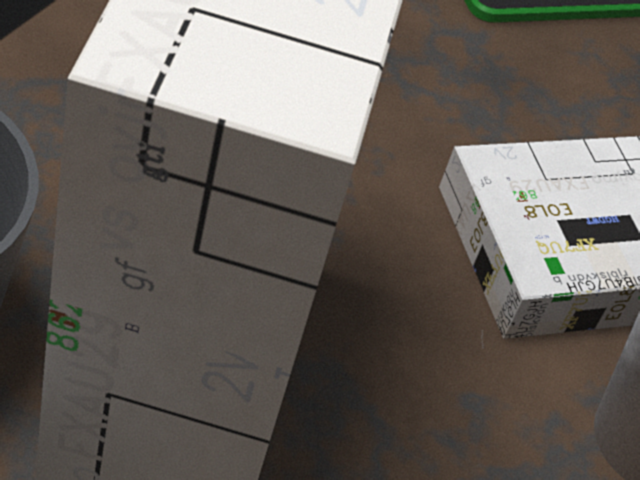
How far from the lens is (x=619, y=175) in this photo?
0.557 m

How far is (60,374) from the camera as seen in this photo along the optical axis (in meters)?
0.340

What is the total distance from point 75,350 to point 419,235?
24.0 centimetres

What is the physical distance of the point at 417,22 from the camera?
63.9 centimetres

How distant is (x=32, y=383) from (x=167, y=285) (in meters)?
0.176

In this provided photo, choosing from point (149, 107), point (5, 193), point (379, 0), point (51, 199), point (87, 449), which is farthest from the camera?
point (51, 199)

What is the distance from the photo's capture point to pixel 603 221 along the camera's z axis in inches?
21.17

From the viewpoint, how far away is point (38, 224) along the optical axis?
514 mm

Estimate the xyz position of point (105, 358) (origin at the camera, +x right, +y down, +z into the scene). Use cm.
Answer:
(-5.2, 2.9, 33.1)

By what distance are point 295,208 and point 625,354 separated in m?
0.225

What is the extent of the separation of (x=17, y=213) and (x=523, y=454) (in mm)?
196

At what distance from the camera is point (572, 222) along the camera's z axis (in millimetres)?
534

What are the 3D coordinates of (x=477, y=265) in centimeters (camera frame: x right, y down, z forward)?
(6.2, 1.0, 53.8)

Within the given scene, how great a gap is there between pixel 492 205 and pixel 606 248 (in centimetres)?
4.7

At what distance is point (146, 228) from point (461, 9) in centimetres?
38.8

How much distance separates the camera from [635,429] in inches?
18.51

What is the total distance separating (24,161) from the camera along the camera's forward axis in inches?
16.86

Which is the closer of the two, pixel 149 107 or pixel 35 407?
pixel 149 107

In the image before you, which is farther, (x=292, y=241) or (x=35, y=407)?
(x=35, y=407)

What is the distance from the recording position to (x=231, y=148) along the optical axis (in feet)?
0.894

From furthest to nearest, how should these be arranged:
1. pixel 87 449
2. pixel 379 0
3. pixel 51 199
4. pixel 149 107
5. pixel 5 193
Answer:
pixel 51 199 > pixel 5 193 > pixel 87 449 > pixel 379 0 > pixel 149 107

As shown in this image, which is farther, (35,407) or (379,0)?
(35,407)

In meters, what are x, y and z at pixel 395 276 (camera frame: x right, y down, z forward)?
(0.029, 0.014, 0.532)
